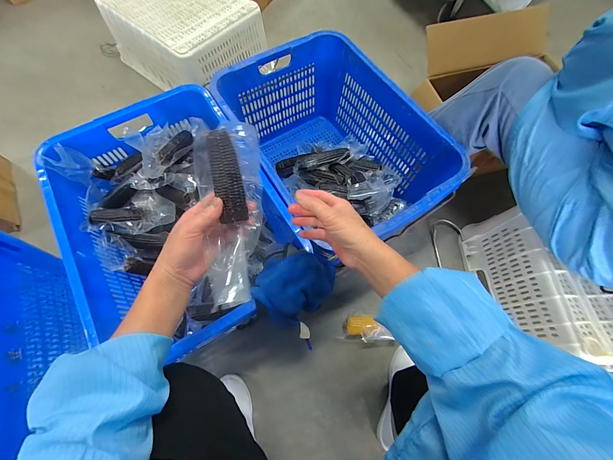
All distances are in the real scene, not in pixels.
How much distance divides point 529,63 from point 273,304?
67.4 cm

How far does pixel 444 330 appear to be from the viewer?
0.293 m

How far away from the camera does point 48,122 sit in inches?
42.90

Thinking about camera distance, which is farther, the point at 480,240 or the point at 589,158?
the point at 480,240

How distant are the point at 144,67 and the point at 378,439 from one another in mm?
1521

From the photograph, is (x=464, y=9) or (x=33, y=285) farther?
(x=464, y=9)

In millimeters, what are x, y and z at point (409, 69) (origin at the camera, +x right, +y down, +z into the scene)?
(447, -700, 1184)

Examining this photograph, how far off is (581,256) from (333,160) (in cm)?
62.6

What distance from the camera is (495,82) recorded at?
1.879ft

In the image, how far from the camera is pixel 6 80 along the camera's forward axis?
1.169 m

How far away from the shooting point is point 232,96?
780 mm

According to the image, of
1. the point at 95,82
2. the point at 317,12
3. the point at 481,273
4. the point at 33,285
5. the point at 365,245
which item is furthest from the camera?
the point at 317,12

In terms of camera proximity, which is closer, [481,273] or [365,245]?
[365,245]

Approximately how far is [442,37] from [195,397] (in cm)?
109.1

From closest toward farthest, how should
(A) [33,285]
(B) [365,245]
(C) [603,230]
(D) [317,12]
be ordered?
(B) [365,245]
(C) [603,230]
(A) [33,285]
(D) [317,12]

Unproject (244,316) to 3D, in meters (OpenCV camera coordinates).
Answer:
(-0.114, 0.159, 0.503)

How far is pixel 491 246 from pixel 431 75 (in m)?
0.581

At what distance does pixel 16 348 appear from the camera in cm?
53.4

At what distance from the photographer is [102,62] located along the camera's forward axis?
3.854 feet

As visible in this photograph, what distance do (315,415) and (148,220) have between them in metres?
0.652

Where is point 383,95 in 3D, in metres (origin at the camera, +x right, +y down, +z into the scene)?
(0.216, -0.374, 0.760)

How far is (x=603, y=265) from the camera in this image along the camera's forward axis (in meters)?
0.535

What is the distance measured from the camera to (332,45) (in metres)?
0.808
